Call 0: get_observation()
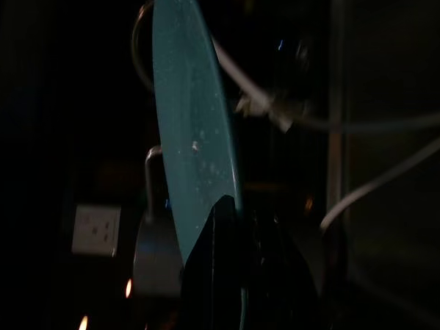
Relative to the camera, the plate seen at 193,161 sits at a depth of 20.8 centimetres.
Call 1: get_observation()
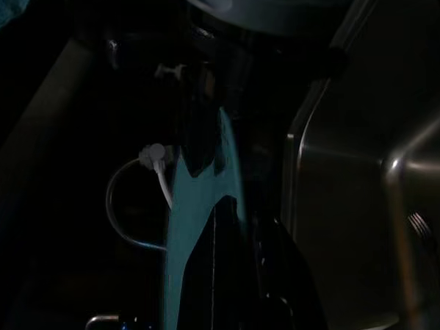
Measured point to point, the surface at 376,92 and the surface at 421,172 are 16.3 centimetres apart.
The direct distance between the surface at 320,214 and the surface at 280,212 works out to 6.4 centimetres.
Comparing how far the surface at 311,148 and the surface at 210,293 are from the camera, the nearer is the surface at 210,293.
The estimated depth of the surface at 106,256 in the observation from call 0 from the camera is 54.0 centimetres.
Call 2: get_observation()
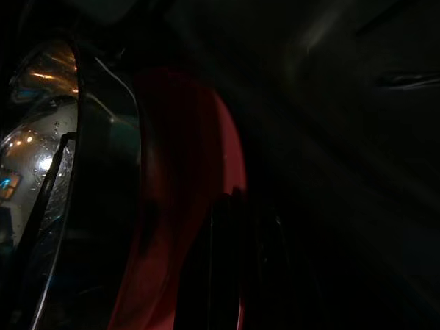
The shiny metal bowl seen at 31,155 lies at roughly 19.7 centimetres from the camera.
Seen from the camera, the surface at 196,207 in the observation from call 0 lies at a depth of 21.3 centimetres.
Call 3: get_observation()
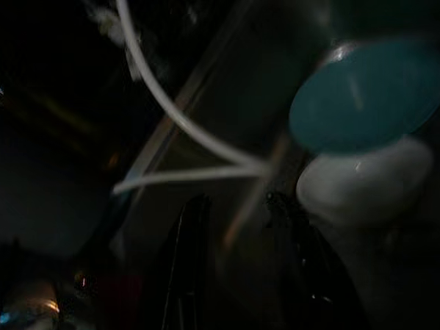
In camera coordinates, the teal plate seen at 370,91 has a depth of 45.6 centimetres.
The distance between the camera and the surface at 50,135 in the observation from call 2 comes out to 19.1 centimetres.
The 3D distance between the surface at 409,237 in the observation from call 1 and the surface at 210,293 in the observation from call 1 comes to 49.8 centimetres.
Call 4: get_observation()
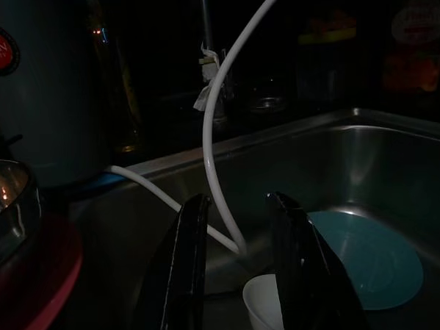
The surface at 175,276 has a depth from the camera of 6.9 centimetres.
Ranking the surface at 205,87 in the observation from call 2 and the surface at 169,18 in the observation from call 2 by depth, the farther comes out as the surface at 169,18 in the observation from call 2.
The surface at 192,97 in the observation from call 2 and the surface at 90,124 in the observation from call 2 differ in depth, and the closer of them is the surface at 90,124 in the observation from call 2.
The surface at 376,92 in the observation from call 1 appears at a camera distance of 41.2 centimetres.
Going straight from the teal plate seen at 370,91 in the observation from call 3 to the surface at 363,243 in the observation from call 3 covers 23.7 centimetres.
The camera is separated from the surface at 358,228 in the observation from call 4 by 54.2 centimetres.
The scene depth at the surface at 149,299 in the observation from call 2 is 9.3 centimetres.
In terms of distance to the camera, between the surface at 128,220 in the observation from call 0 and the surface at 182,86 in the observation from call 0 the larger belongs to the surface at 128,220 in the observation from call 0.
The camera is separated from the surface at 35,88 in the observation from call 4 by 31.6 centimetres.
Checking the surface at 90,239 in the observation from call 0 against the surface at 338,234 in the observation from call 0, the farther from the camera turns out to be the surface at 90,239 in the observation from call 0.
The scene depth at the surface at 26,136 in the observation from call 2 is 20.0 centimetres.
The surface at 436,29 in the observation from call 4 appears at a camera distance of 49.8 centimetres.
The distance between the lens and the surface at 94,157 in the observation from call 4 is 38.2 centimetres.
